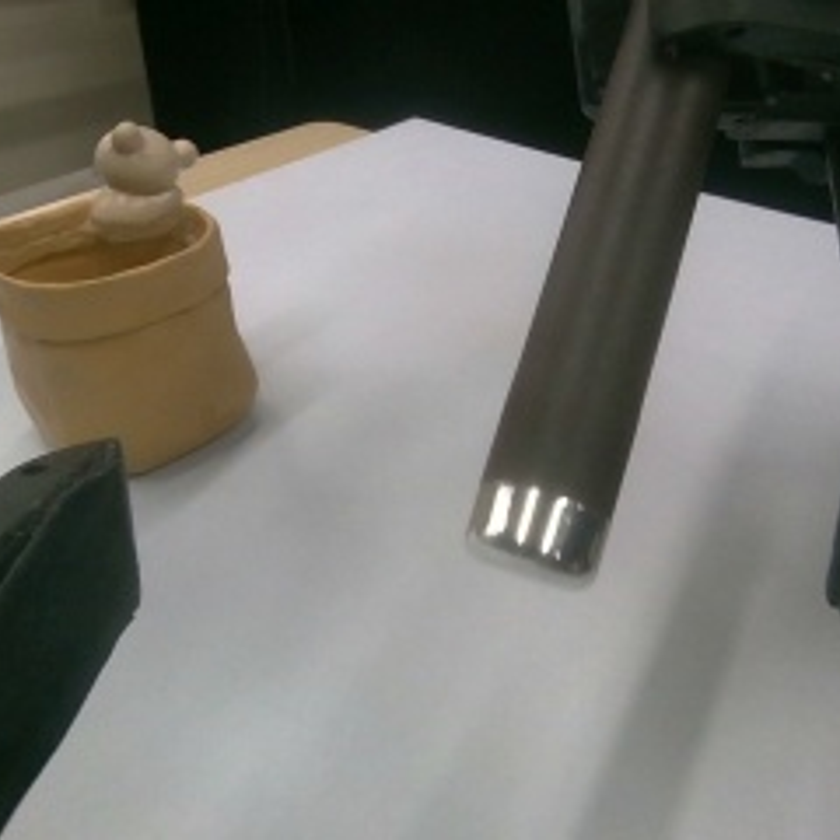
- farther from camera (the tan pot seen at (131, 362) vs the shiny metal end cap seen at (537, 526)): The tan pot.
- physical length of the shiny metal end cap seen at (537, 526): 1.6 cm.
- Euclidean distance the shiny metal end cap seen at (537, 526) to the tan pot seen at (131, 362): 18.2 cm.
